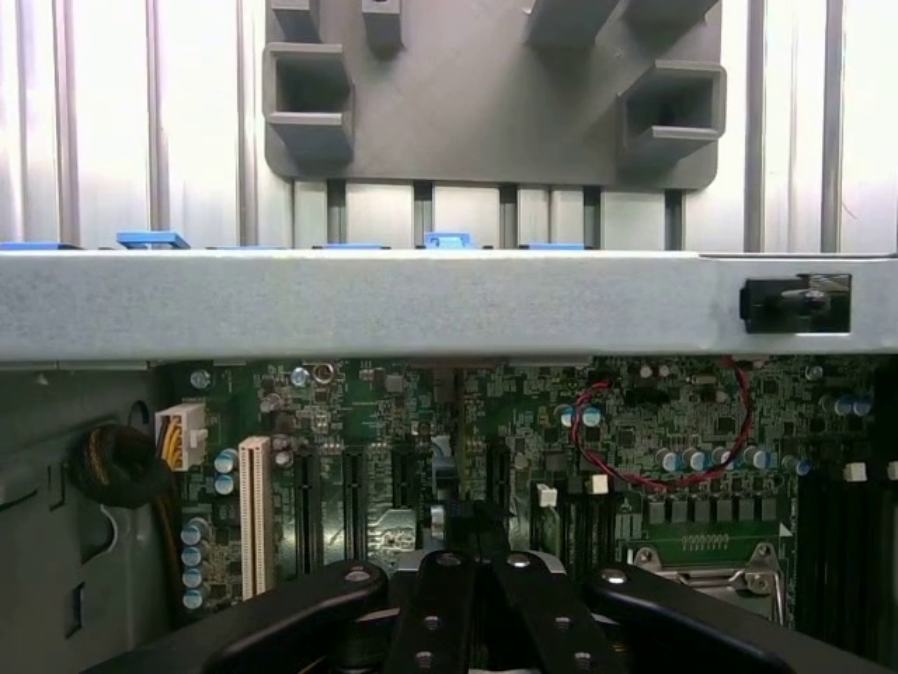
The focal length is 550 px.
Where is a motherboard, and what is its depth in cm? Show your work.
Location: (334, 459)
Opposite edges: (180, 490), (800, 490)
Size in pixels = 800 - 180 = 620 px
Real size ~ 27.5 cm
Depth = focal length * real size / size in pixels = 550 * 27.5 / 620 = 24.4 cm
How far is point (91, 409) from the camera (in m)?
0.184
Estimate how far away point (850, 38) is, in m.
0.266
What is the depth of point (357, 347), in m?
0.086
